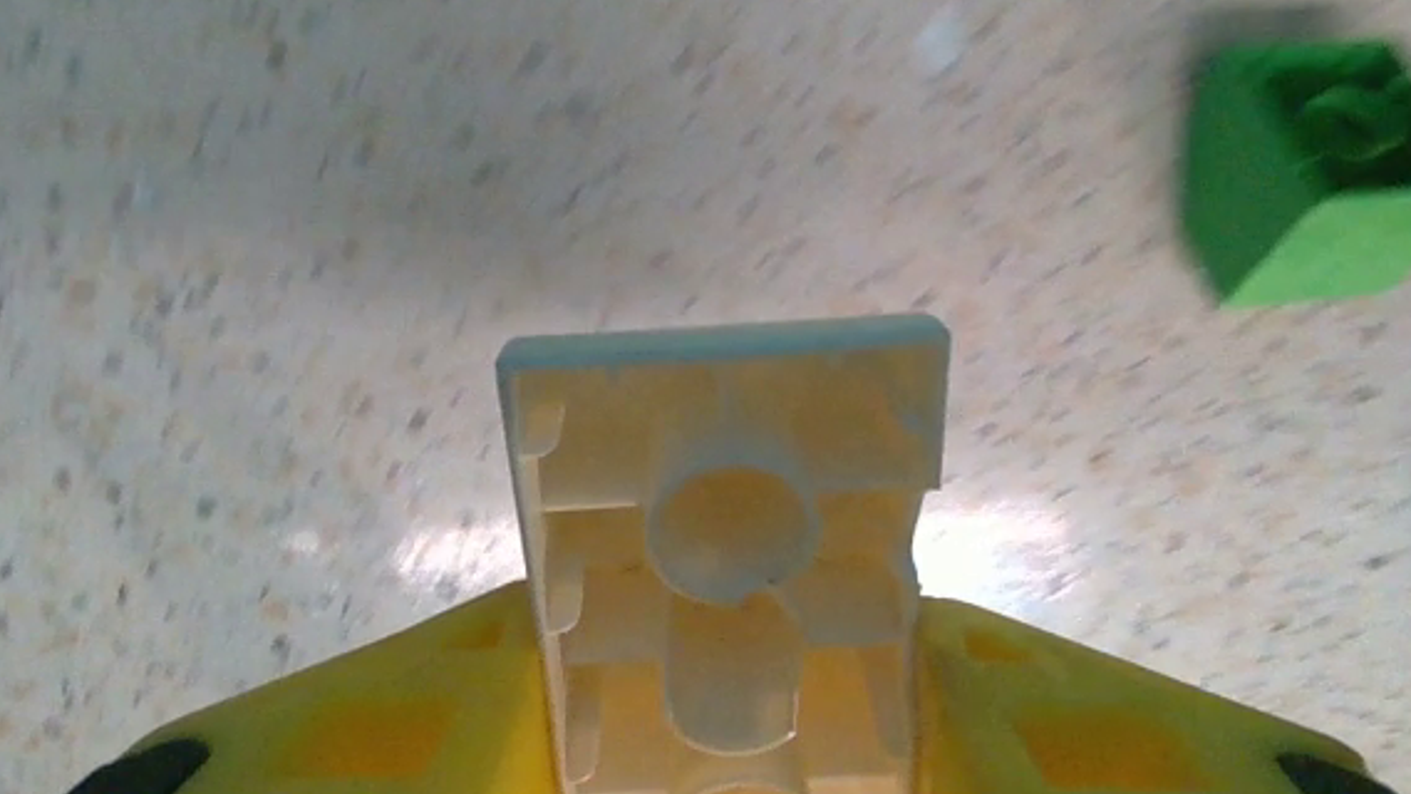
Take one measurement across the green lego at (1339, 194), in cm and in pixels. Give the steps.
Real span ≈ 4.0 cm
Endpoints: (1336, 43), (1342, 297)
Span in pixels = √((1342 - 1336)² + (297 - 43)²) = 254 px
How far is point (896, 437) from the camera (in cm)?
7.8
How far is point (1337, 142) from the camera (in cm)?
14.3
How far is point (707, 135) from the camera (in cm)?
14.7
